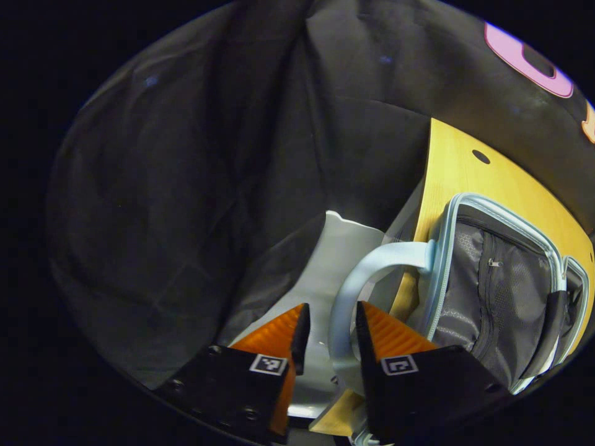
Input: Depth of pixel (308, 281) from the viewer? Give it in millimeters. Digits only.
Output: 790
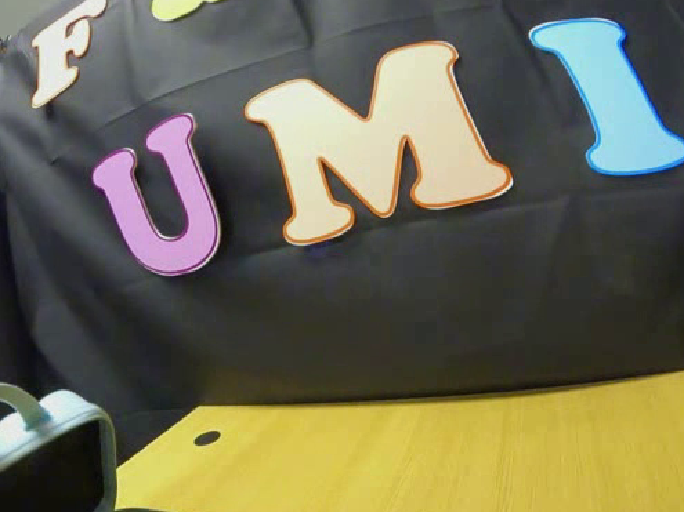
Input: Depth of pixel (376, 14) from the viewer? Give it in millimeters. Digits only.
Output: 644
